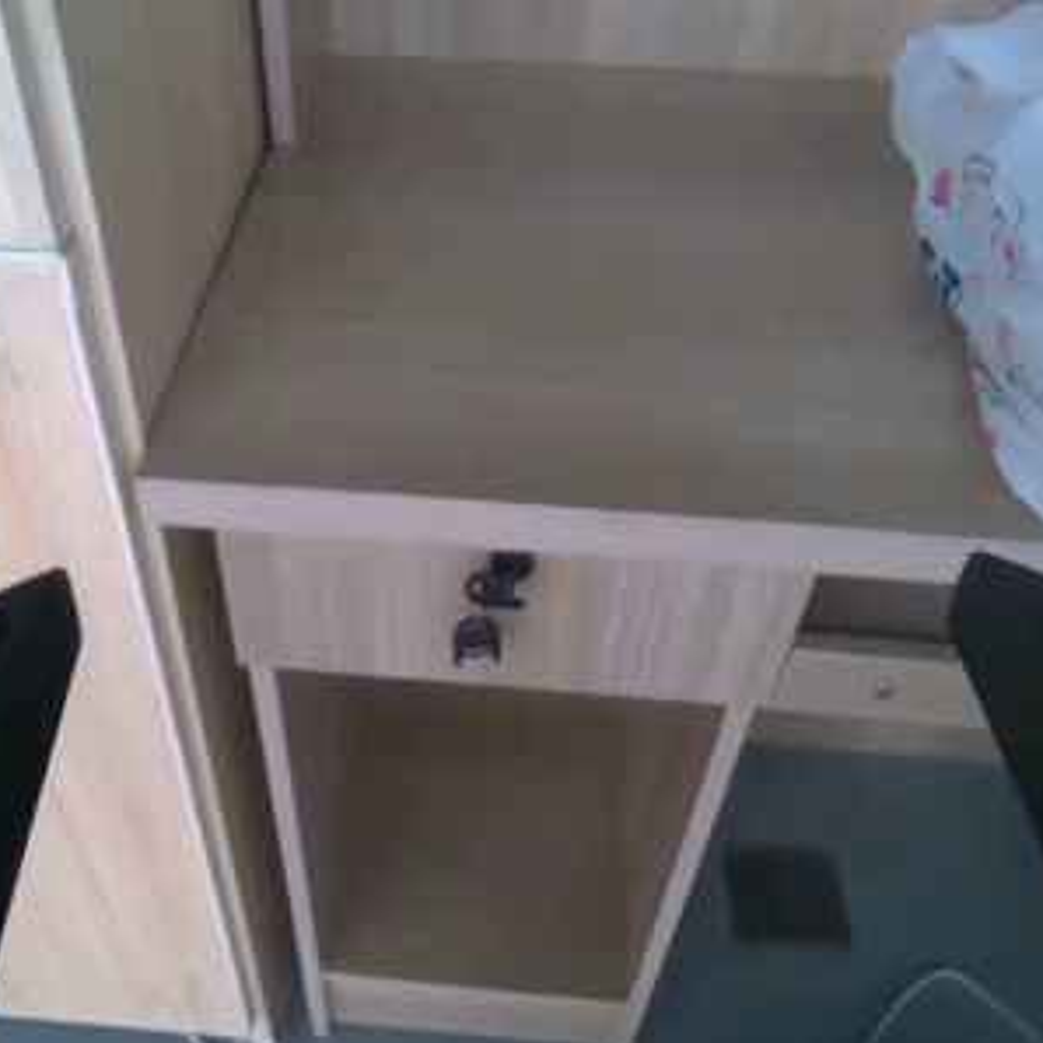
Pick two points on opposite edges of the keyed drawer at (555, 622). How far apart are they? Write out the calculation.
Actual span ≈ 28.2 cm
Edge pixels: (228, 599), (790, 639)
Span in the image = √((790 - 228)² + (639 - 599)²) = 563 px
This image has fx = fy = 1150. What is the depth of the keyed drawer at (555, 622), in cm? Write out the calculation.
Distance from the camera = focal length · actual span / span in the image = 1150 · 28.2 / 563 = 57.6 cm
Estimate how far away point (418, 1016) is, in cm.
103.3
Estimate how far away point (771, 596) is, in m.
0.542
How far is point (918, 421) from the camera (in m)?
0.540
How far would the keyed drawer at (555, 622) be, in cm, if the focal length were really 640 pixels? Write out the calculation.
Distance from the camera = focal length · actual span / span in the image = 640 · 28.2 / 563 = 32.1 cm
